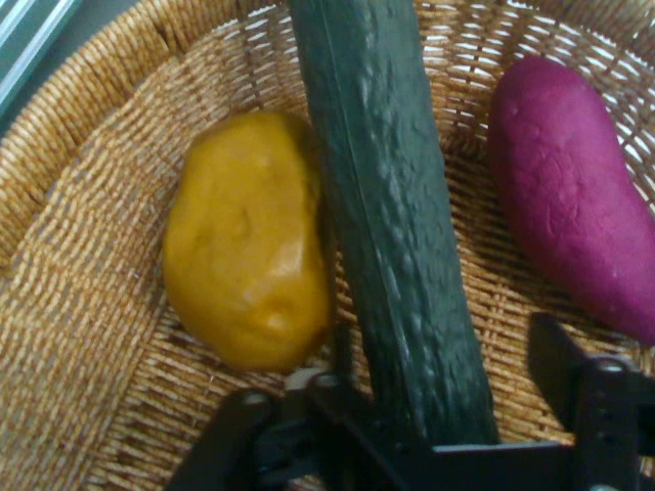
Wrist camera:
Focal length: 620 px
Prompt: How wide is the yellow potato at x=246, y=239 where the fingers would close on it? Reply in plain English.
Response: The estimated width of the yellow potato at x=246, y=239 is 2.0 in.

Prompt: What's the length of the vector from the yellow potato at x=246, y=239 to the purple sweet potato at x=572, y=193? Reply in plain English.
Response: Measured point to point, the yellow potato at x=246, y=239 and the purple sweet potato at x=572, y=193 are 4.3 in apart.

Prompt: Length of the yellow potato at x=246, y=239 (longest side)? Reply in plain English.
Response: The longest side of the yellow potato at x=246, y=239 is approximately 3.5 in.

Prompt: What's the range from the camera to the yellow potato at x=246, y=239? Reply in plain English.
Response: The distance between the lens and the yellow potato at x=246, y=239 is 7.6 in.

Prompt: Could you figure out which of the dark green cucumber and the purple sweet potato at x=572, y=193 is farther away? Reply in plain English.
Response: Seen from the camera, of the dark green cucumber and the purple sweet potato at x=572, y=193 the further one is the purple sweet potato.

